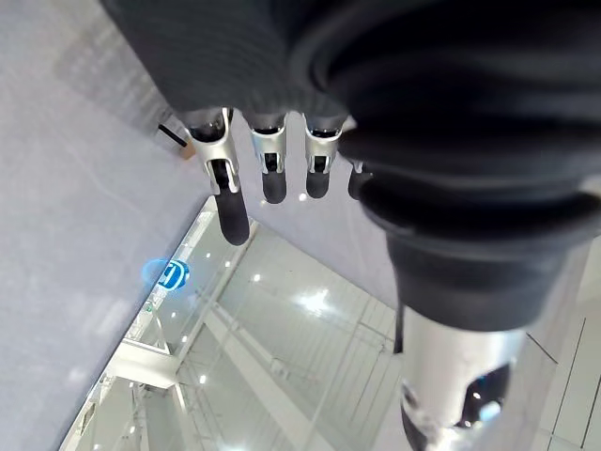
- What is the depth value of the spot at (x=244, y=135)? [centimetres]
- I'd estimate 43.0 centimetres.
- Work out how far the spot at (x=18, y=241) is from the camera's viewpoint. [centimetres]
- Looks like 30.6 centimetres.
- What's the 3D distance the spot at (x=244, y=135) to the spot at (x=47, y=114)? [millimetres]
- Straight line: 224 millimetres.
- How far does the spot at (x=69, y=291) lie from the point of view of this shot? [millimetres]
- The camera is 335 millimetres from the spot at (x=69, y=291).
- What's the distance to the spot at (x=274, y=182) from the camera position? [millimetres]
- Estimated at 190 millimetres.
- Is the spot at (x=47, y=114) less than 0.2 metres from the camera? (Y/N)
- N.
